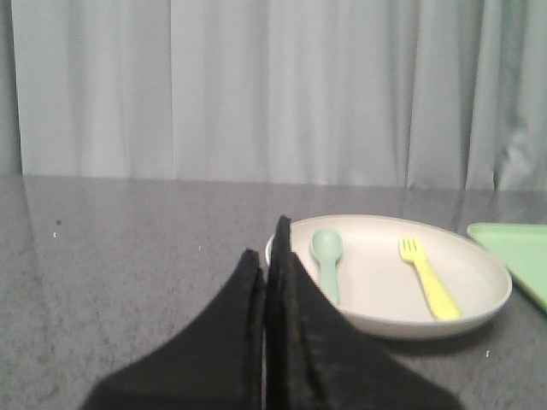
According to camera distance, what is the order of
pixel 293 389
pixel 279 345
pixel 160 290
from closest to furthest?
1. pixel 293 389
2. pixel 279 345
3. pixel 160 290

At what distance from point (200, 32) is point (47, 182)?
0.387 metres

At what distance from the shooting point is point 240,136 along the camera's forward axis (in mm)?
775

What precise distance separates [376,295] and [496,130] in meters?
0.521

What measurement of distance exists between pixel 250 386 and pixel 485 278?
39.4 centimetres

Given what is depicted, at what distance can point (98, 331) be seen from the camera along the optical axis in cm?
32.9

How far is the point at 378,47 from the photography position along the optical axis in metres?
0.726

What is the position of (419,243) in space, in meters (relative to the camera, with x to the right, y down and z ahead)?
(0.164, 0.065, 0.476)

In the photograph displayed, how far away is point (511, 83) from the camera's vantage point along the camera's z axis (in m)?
0.748

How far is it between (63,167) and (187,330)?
2.709ft

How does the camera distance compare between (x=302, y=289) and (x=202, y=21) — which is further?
(x=202, y=21)

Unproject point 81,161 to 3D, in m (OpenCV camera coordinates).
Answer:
(-0.365, -0.046, 0.800)

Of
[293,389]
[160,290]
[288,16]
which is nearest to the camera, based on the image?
[293,389]

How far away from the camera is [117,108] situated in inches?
30.30

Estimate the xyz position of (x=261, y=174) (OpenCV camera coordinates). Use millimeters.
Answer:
(-23, -22, 794)

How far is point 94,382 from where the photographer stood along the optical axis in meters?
0.276

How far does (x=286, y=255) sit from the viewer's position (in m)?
0.115

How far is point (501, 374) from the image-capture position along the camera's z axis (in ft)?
0.957

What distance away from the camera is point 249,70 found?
74.4cm

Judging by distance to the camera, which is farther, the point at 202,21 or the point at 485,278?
the point at 202,21

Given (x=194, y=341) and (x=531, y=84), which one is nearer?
(x=194, y=341)

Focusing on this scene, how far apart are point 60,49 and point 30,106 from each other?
12.1 centimetres

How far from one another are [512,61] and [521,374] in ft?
2.023
